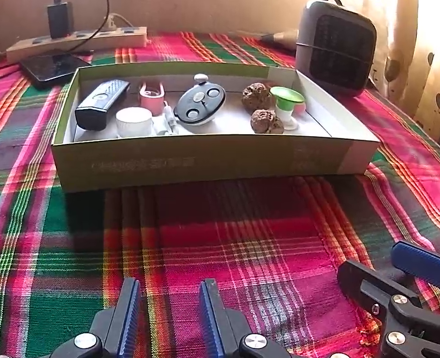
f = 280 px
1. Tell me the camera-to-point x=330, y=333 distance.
Close to 11.8cm.
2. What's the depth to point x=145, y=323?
Depth: 10.8cm.
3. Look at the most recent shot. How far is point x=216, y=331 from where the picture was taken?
Estimated at 8.0cm.
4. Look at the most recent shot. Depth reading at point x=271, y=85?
It's about 30.2cm away.
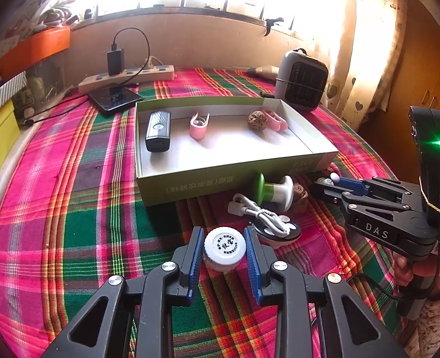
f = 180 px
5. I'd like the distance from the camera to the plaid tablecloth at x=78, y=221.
Roughly 12.4cm.
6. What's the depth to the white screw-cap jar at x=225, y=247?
That's 10.7cm.
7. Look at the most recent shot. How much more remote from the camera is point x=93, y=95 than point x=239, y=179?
Just about 11.2cm.
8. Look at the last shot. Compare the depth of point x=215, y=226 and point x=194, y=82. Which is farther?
Point x=194, y=82 sits farther back.
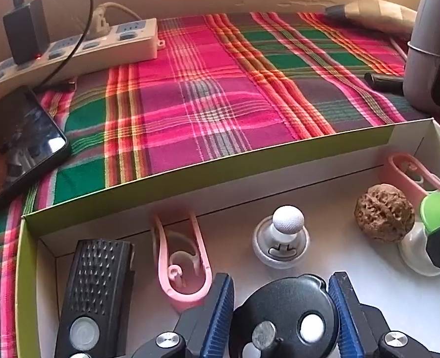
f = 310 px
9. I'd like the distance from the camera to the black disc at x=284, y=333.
Roughly 9.2cm.
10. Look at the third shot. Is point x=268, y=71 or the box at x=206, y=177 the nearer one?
The box at x=206, y=177, I think.
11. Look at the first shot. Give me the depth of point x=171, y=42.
The depth is 48.0cm.
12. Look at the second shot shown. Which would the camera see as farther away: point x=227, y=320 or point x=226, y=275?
The more distant is point x=226, y=275.
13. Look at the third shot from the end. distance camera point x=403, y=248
About 15.2cm.
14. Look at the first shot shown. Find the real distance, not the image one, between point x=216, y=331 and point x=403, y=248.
About 14.2cm apart.
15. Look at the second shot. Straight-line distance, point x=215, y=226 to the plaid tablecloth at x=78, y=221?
Approximately 12.9cm.
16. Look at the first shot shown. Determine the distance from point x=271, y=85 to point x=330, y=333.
It comes to 25.6cm.
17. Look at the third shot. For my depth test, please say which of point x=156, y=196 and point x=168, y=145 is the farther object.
Point x=168, y=145 is further.
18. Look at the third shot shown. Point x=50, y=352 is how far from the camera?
Close to 9.8cm.
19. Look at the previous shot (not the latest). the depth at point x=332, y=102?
48.0cm.
